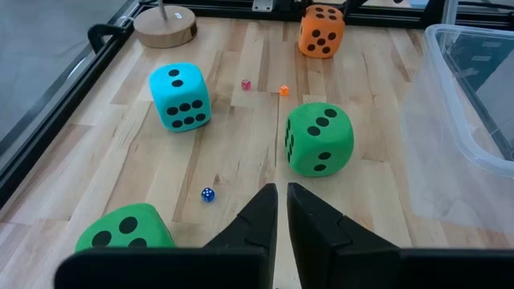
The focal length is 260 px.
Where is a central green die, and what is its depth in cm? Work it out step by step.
Location: (318, 124)
Edges: (319, 103), (319, 176)
Apparent size = 176 - 103 = 73 px
Actual size ~ 10.2 cm
Distance = focal length * actual size / apparent size = 260 * 10.2 / 73 = 36.3 cm
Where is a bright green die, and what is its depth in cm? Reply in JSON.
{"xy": [131, 227], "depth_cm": 24.9}
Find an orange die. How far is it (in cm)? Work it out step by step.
Location: (322, 26)
Edges: (300, 27), (342, 36)
Apparent size = sqrt((342 - 300)**2 + (36 - 27)**2) = 43 px
Actual size ~ 8.6 cm
Distance = focal length * actual size / apparent size = 260 * 8.6 / 43 = 52.0 cm
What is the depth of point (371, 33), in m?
0.637
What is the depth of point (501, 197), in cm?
28.1
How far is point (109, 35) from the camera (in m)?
0.579
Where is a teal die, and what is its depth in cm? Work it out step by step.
Location: (177, 83)
Edges: (171, 64), (190, 128)
Apparent size = sqrt((190 - 171)**2 + (128 - 64)**2) = 67 px
Actual size ~ 10.5 cm
Distance = focal length * actual size / apparent size = 260 * 10.5 / 67 = 40.7 cm
